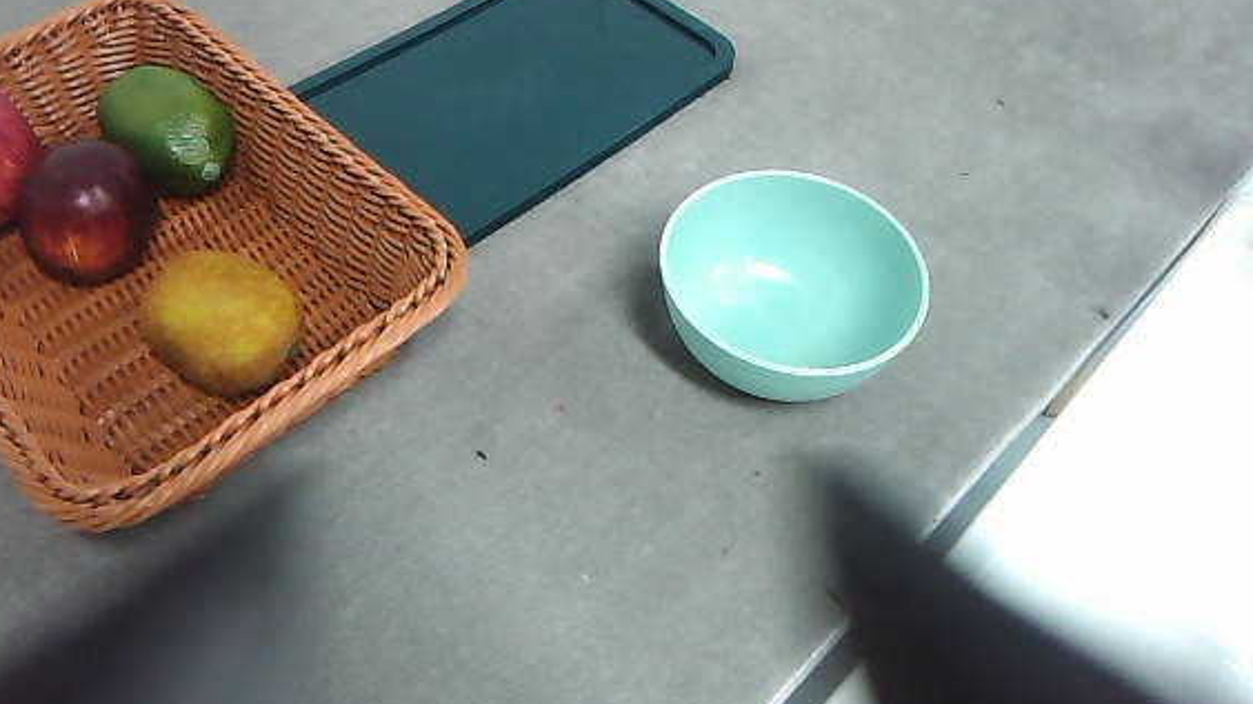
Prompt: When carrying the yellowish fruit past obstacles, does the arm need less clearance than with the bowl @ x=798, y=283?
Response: yes

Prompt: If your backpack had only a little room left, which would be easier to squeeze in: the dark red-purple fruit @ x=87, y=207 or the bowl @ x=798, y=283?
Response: the dark red-purple fruit

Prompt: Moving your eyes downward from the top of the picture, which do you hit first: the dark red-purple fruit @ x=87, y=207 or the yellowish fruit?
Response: the dark red-purple fruit

